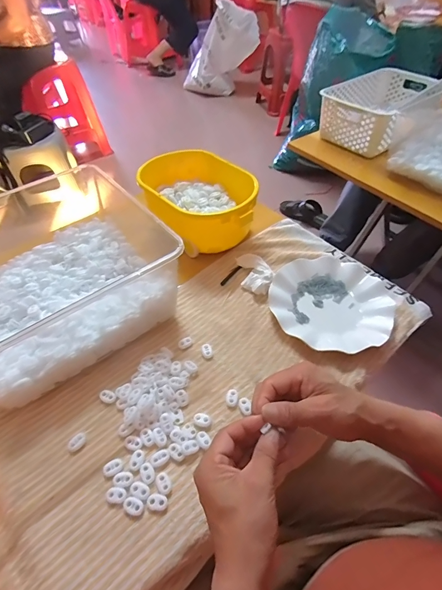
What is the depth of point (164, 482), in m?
0.368
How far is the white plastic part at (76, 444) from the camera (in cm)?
40.5
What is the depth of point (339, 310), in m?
0.516
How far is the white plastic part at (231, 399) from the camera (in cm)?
43.6
